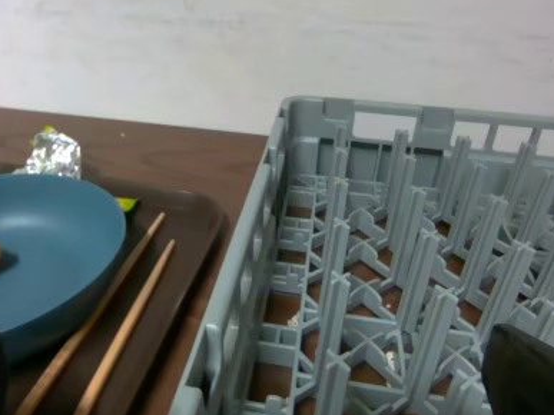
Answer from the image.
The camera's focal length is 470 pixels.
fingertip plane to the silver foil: 375 millimetres
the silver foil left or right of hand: Left
